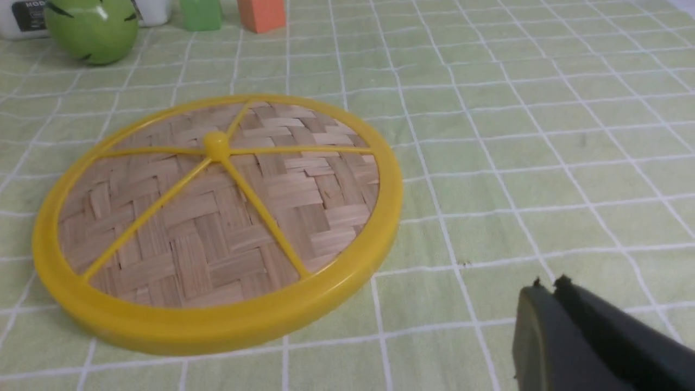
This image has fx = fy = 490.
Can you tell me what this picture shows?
A round woven disc with a thick yellow rim and yellow spokes sits on a pale green tiled surface, with a few green and orange-red objects at the back and part of a dark gripper at the lower right.
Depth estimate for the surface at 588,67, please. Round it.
about 43 centimeters
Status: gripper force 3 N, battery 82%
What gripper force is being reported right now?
3 N
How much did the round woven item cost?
I can't tell its price from a photo
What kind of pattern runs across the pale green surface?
A grid of white lines
